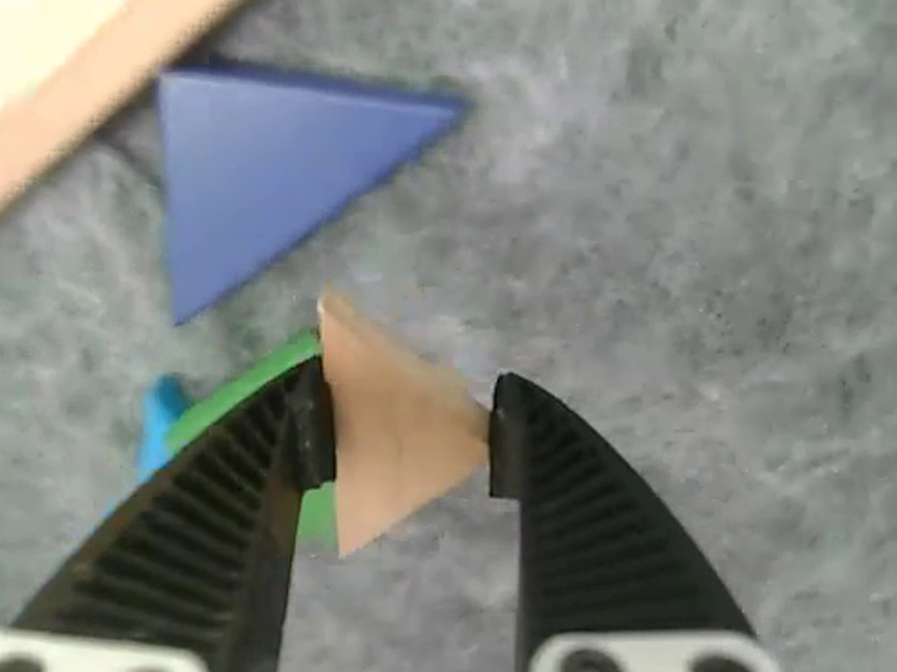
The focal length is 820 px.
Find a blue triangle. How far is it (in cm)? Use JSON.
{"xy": [269, 150], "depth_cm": 13.5}
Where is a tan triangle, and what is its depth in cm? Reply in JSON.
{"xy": [407, 420], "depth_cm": 12.6}
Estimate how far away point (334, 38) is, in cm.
13.2
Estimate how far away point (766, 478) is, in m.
0.172
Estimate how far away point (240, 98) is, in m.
0.131
